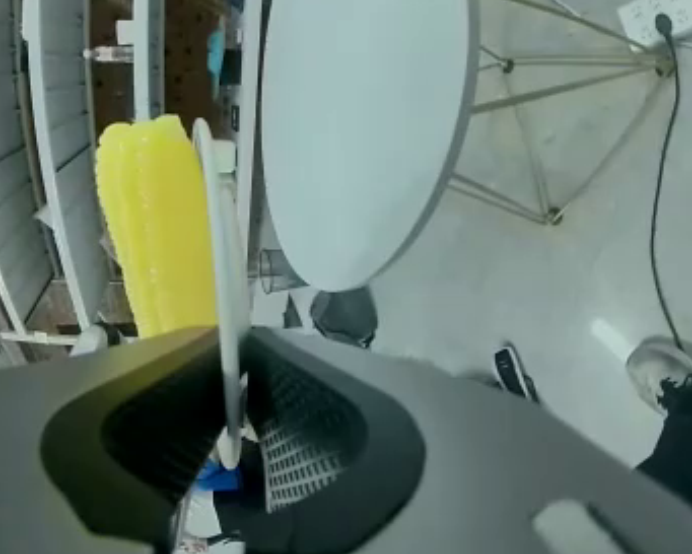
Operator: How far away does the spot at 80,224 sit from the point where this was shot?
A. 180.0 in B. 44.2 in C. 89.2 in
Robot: B.
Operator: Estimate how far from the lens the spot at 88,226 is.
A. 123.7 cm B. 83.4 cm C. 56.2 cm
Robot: A.
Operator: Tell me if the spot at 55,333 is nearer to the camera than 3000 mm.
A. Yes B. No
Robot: A.
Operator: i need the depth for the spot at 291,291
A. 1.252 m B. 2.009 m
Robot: B.
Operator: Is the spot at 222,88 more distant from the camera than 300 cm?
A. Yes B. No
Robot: B.
